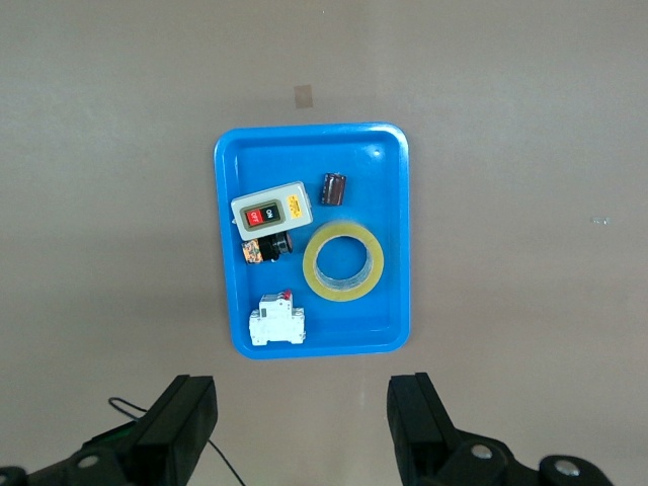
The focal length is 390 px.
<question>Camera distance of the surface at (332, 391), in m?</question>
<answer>Maybe 0.629 metres.</answer>
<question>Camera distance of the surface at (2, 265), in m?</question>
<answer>Maybe 0.574 metres.</answer>
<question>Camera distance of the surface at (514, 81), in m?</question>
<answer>Maybe 0.543 metres.</answer>
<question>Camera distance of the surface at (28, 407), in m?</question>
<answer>Maybe 0.620 metres.</answer>
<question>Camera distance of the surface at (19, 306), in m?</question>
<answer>Maybe 0.587 metres.</answer>
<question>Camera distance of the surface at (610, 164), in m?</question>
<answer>Maybe 0.569 metres.</answer>
